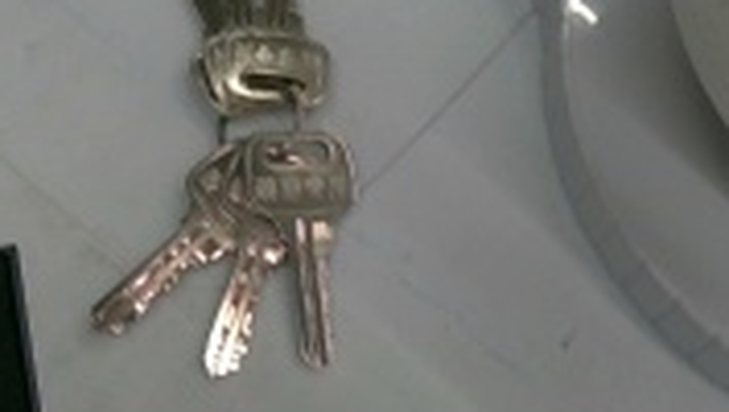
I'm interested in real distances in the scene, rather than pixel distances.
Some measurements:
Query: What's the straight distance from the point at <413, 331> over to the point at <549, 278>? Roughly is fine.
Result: Approximately 3 cm.
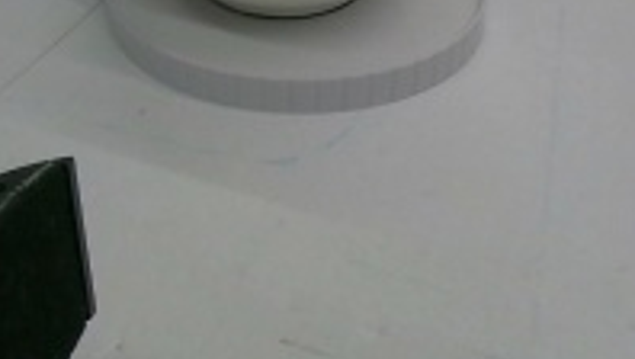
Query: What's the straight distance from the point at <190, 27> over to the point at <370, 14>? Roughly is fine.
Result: Approximately 7 cm.
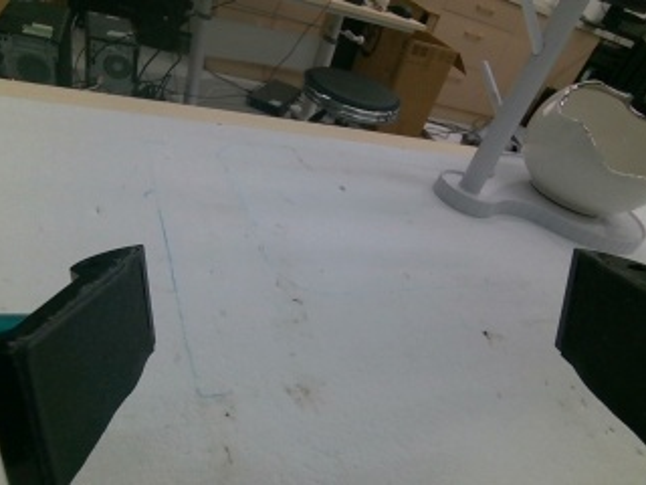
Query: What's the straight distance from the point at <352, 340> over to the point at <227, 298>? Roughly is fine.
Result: Approximately 7 cm.
